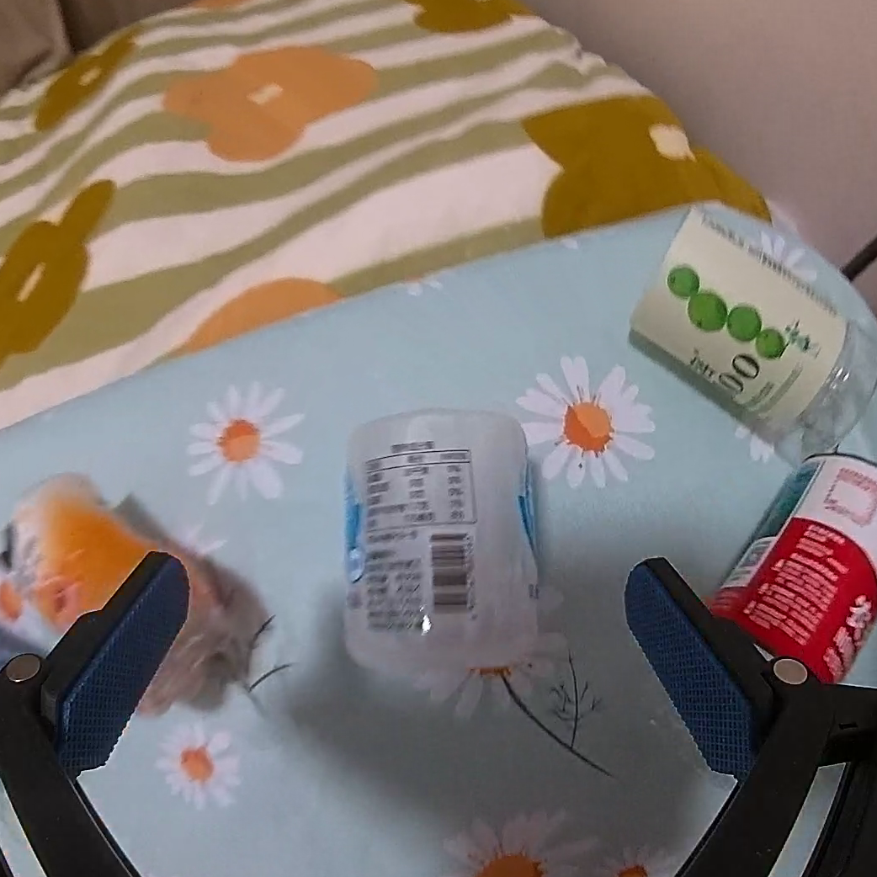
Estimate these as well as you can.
**Question:** From the frosted white cup at column 443, row 572, how far is the flowered quilt at column 345, row 124 (m)?
**Answer:** 0.587 m

**Question:** Given the daisy-print cloth at column 471, row 827 and the flowered quilt at column 345, row 124, return the one farther from the camera.
**Answer:** The flowered quilt

**Question:** For a 0.1 m opening, is the frosted white cup narrow enough? Write 1 for yes and 0 for no.
**Answer:** 1

